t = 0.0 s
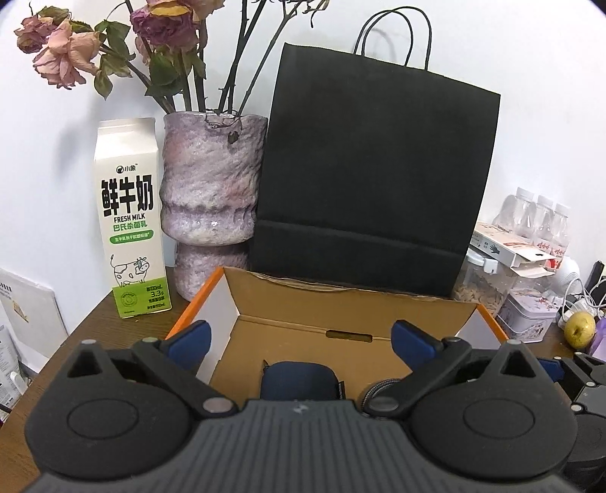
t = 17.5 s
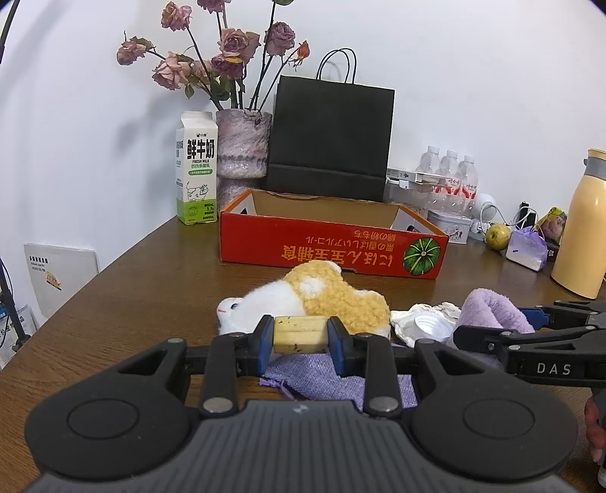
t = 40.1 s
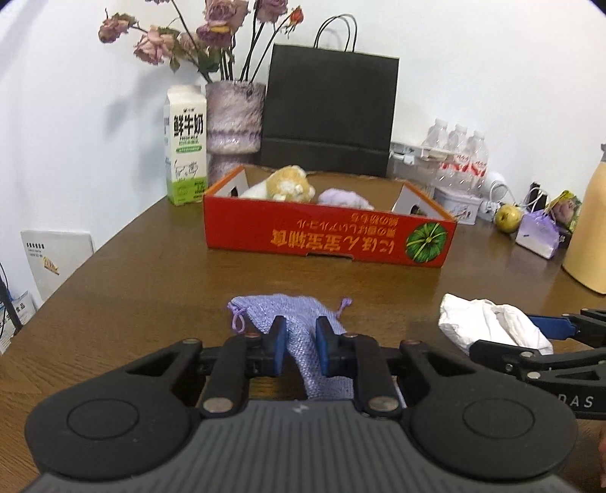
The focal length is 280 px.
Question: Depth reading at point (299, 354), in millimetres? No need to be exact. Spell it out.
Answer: One hundred thirty-nine millimetres.

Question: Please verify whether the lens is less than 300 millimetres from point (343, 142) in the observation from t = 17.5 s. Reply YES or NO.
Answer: NO.

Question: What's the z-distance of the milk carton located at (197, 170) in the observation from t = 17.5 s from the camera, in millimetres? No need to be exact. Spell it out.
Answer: Five hundred twenty millimetres.

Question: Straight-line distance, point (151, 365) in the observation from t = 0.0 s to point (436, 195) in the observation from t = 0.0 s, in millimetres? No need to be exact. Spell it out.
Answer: Three hundred two millimetres.

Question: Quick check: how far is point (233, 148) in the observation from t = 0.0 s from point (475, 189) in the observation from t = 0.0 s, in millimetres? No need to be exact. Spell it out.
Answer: Two hundred seventy millimetres.

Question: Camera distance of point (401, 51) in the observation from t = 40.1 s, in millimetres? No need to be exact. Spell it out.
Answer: Five hundred nineteen millimetres.

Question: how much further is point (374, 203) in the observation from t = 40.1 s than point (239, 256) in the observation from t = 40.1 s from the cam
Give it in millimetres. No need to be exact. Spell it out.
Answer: Two hundred five millimetres.

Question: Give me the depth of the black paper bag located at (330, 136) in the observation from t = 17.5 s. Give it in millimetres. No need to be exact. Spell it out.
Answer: Five hundred fifty-eight millimetres.

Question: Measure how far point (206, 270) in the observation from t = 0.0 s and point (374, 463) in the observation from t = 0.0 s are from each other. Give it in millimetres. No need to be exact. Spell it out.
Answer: Three hundred twenty-two millimetres.

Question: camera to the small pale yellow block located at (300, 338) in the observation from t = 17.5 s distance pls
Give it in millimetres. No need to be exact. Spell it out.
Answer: One hundred thirty-one millimetres.

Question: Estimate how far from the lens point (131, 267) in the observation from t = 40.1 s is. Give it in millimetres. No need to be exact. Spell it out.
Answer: Two hundred ninety-nine millimetres.

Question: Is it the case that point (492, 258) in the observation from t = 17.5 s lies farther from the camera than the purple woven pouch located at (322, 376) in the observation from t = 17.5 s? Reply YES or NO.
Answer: YES.

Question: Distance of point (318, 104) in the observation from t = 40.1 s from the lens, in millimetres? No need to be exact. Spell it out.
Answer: Four hundred ninety-two millimetres.

